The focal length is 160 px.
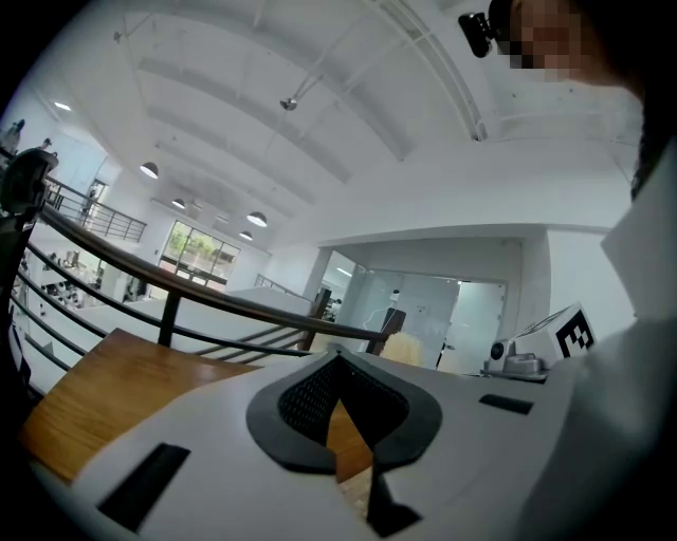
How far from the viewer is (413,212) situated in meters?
1.725

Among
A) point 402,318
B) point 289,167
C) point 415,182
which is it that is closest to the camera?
point 402,318

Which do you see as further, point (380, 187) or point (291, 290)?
point (291, 290)

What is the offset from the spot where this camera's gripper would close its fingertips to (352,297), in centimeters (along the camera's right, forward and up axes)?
(45.8, 440.3, -70.1)

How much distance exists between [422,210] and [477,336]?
252.1cm

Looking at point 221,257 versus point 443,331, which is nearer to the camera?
point 443,331

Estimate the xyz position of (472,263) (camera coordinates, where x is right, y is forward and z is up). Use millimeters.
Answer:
(2603, 2533, 144)

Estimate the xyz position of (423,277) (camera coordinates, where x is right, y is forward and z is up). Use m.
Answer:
(1.998, 3.407, -0.144)

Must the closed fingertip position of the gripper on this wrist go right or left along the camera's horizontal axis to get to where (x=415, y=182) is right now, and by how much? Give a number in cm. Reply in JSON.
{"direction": "right", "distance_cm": 103.5}

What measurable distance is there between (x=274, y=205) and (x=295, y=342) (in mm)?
4482

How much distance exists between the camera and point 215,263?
5.560 m

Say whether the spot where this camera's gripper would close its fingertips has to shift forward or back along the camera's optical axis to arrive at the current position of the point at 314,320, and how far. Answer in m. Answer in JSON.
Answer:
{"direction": "forward", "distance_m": 0.855}

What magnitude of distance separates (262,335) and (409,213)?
2.557m

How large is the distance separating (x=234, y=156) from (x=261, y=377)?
5033 mm

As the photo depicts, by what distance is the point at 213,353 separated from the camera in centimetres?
172.6

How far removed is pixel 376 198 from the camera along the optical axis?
2.349 m

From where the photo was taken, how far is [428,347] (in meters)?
2.791

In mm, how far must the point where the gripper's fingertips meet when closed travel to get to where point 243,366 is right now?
787

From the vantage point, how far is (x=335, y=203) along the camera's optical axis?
3334mm

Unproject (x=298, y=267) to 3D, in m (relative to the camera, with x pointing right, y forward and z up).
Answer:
(-0.981, 4.117, 0.085)

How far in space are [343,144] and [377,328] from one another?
4.118 meters

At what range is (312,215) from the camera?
412.9cm

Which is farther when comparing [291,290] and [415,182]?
[291,290]

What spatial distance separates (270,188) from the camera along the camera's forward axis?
4.195 meters

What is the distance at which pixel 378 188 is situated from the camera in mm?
2404

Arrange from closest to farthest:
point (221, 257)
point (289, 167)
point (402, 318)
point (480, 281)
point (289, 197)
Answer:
1. point (402, 318)
2. point (480, 281)
3. point (289, 167)
4. point (289, 197)
5. point (221, 257)

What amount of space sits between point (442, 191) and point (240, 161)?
14.881ft
